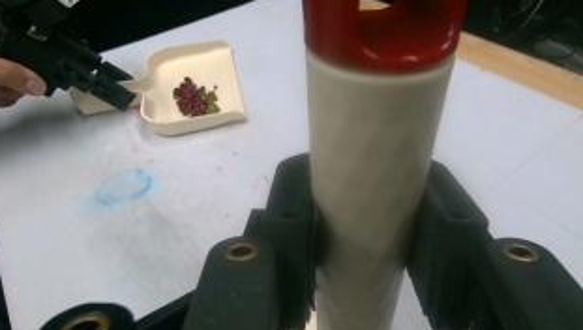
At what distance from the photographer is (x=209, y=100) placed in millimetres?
462

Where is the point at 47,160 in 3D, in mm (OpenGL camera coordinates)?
(-239, 4, -422)

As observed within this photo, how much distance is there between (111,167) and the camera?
40.0cm

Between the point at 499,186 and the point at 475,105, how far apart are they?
0.384 feet

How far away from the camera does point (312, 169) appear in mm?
85

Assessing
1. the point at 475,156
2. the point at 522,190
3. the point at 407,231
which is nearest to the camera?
the point at 407,231

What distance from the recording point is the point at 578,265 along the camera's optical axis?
259 millimetres

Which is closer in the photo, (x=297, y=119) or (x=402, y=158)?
(x=402, y=158)

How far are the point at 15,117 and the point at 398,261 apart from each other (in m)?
0.527

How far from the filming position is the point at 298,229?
0.249 feet

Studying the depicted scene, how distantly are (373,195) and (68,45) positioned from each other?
46.2 cm

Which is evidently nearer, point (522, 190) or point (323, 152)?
point (323, 152)

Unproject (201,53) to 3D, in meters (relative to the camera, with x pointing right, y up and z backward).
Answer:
(-0.116, 0.146, -0.549)

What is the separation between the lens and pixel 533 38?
175.8cm

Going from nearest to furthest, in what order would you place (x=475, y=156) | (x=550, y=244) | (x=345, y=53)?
(x=345, y=53)
(x=550, y=244)
(x=475, y=156)

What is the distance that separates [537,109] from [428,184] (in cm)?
37.7

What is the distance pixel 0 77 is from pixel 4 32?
0.040 metres

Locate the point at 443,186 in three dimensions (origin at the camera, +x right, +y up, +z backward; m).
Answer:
(0.033, -0.005, -0.085)

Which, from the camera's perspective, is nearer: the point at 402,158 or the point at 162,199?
the point at 402,158

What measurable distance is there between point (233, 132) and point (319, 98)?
35.4cm

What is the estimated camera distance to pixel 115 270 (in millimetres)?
309

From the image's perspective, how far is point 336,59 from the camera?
65mm

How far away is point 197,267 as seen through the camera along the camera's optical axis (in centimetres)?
30.1
